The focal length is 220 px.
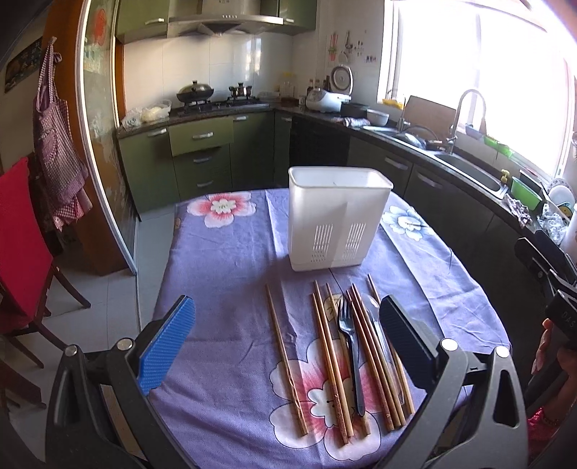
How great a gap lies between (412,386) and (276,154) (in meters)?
1.867

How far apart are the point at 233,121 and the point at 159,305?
5.196 feet

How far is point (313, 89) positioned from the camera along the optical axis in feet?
4.540

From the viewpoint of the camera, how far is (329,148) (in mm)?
1230

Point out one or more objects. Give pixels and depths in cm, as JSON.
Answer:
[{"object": "white holder", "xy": [337, 220], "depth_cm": 30.3}, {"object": "black fork", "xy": [356, 376], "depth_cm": 22.2}, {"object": "pale spoon", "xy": [371, 307], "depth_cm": 31.0}, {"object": "chopsticks", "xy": [326, 357], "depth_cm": 24.7}]

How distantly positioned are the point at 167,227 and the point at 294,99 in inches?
69.12

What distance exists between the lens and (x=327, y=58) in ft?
5.011

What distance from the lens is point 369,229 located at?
12.75 inches

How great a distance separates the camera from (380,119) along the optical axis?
1.138m

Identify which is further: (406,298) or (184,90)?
(184,90)

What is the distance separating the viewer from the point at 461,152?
930mm

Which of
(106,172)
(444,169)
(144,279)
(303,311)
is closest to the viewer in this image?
(303,311)

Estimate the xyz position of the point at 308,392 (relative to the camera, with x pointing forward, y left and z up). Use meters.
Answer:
(0.213, -0.026, -0.183)

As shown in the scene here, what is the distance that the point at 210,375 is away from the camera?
22.0 centimetres

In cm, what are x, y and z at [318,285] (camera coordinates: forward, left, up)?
(34.3, -5.1, -7.8)

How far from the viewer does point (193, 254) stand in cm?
38.3

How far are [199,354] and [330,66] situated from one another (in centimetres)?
220.9

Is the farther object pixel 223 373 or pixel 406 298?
pixel 406 298
